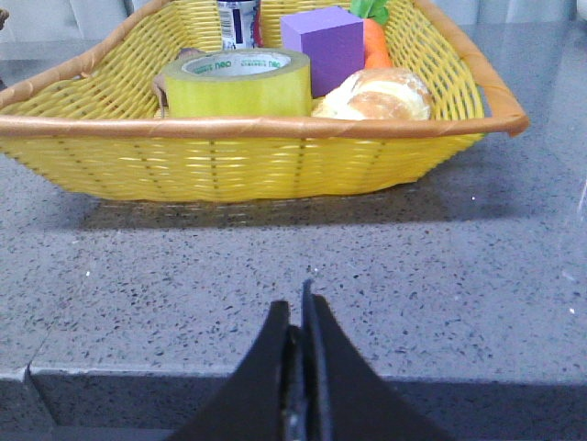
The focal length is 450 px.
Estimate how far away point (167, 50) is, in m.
0.478
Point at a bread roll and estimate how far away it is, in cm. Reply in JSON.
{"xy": [388, 92], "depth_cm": 29.0}
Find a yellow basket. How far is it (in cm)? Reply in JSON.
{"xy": [78, 123], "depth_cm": 23.4}
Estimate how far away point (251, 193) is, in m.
0.276
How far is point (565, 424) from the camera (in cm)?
17.7
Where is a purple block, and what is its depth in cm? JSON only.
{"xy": [326, 34], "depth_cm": 39.1}
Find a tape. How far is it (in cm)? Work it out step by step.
Position in the image: (260, 82)
Opposite edges: (165, 83), (309, 81)
Size in pixels = sqrt((309 - 165)**2 + (83 - 81)**2) = 144 px
Real size ~ 10.2 cm
Depth = focal length * real size / size in pixels = 450 * 10.2 / 144 = 31.9 cm
